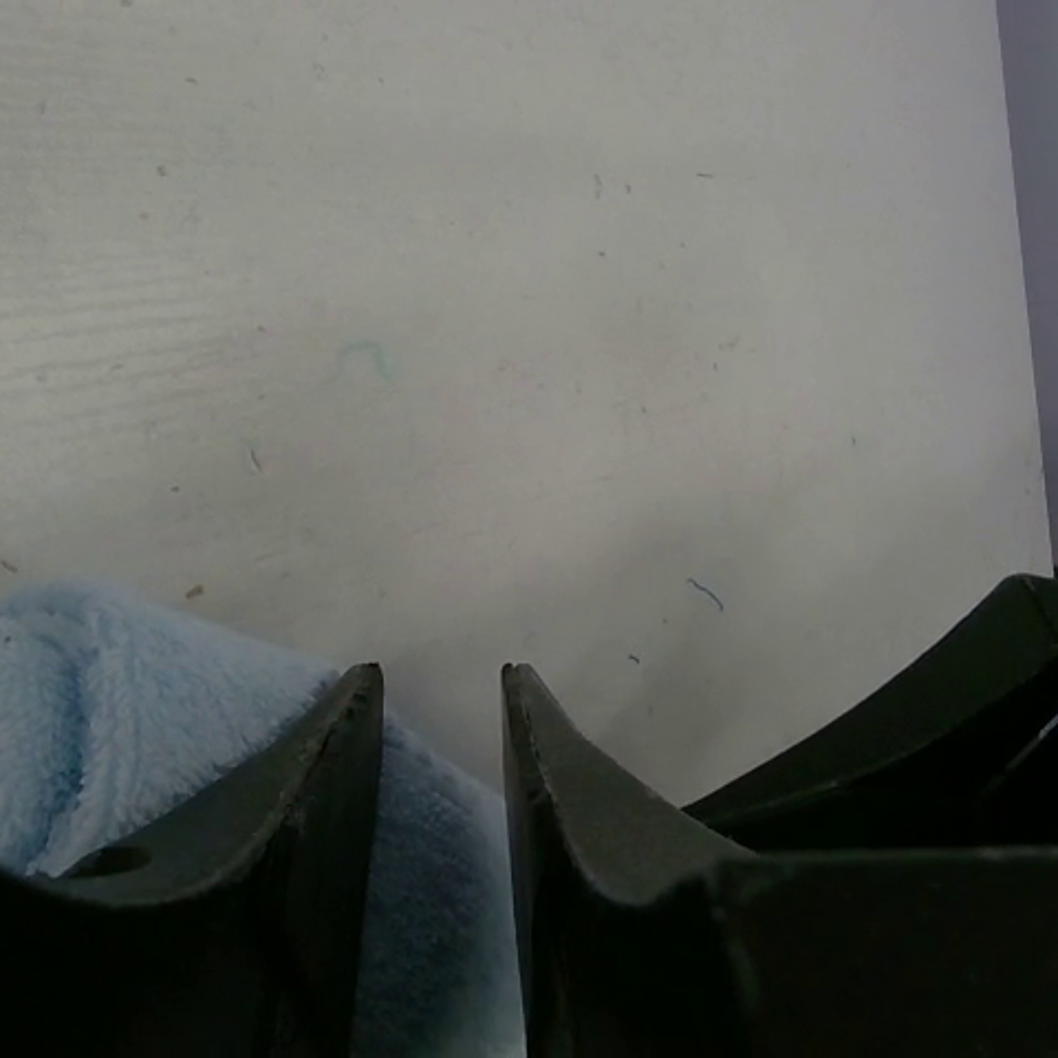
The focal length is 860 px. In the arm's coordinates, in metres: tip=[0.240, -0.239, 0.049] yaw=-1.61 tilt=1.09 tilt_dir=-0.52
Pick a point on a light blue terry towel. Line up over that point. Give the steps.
Light blue terry towel: at (23, 737)
Going straight down, the gripper lands at: (312, 661)
Gap right in the picture ≈ -0.060 m
Gap up in the picture ≈ -0.006 m
Picture right, in the arm's axes = (cos(yaw), sin(yaw)) = (cos(-1.61), sin(-1.61)) = (-0.039, -0.999)
Picture up, in the arm's axes = (-sin(yaw), cos(yaw)) = (0.999, -0.039)
Move = gap right × picture right + gap up × picture up = -0.060 × (-0.039, -0.999) + (-0.006) × (0.999, -0.039) = (-0.004, 0.060) m
New position = tip + move = (0.240, -0.239) + (-0.004, 0.060) = (0.236, -0.179) m
Distance to move = √((-0.004)² + 0.060²) = 0.060 m
Lined up before moving (within 0.02 m)? 0.060 ≥ 0.02, so no
